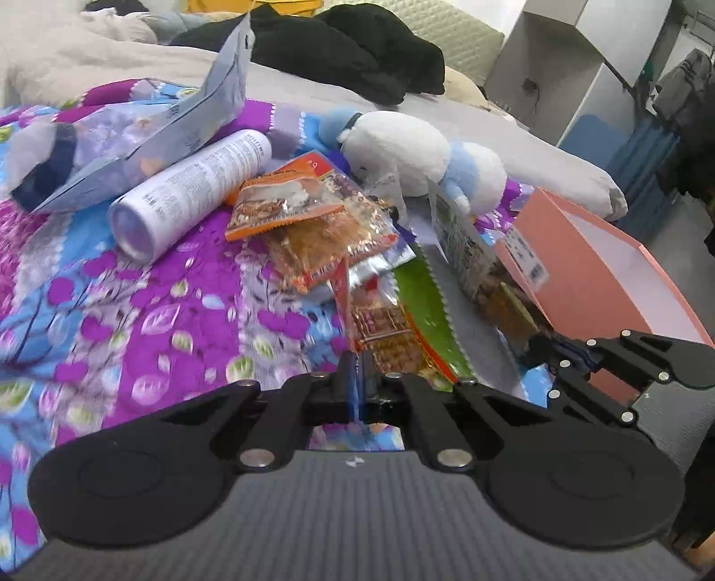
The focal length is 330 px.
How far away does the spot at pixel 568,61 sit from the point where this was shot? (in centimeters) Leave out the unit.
147.9
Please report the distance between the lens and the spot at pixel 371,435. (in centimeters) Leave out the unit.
19.0
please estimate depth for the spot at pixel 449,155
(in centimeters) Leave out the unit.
38.8
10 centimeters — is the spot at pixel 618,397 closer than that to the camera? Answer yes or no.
no
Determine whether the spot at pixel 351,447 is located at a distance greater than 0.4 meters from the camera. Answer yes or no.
no
